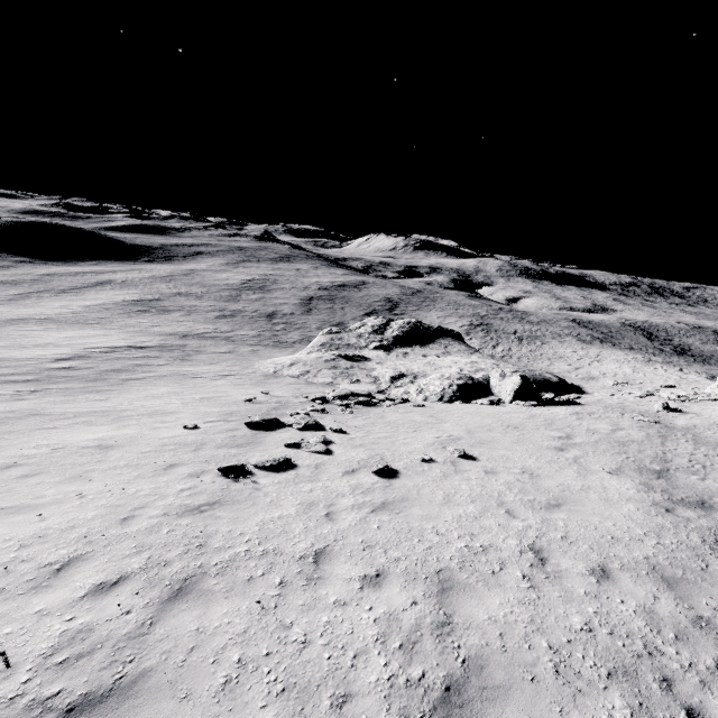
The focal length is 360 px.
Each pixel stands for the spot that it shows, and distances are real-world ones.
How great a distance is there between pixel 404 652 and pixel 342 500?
3.91 metres

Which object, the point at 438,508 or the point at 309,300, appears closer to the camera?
the point at 438,508

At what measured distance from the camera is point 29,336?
34.4 m

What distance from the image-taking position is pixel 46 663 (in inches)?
168

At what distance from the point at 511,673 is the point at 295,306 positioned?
223 feet

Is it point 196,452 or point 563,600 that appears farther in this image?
point 196,452

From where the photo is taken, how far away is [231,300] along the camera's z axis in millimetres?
69375

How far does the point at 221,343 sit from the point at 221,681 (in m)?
39.3

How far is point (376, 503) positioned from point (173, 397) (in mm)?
14949

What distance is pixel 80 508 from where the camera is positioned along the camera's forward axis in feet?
25.3

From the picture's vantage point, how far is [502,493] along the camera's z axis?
9.22 m

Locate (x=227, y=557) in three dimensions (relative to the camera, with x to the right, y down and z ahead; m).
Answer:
(-2.31, 3.47, 6.29)

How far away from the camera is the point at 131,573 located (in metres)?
5.79

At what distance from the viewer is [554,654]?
4809 mm

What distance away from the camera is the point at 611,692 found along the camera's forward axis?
4.39m

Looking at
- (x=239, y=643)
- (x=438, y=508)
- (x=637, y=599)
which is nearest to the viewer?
(x=239, y=643)

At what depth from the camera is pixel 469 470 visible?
10539mm

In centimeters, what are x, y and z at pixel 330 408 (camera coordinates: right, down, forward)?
(-151, 264, 1895)

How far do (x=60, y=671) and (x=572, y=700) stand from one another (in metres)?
6.02

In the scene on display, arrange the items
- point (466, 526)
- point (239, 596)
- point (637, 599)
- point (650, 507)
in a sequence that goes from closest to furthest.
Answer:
point (239, 596) → point (637, 599) → point (466, 526) → point (650, 507)

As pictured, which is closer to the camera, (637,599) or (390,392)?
(637,599)

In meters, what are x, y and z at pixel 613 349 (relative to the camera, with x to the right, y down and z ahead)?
(42.05, -1.58, 59.41)

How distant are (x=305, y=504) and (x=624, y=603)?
6056 millimetres
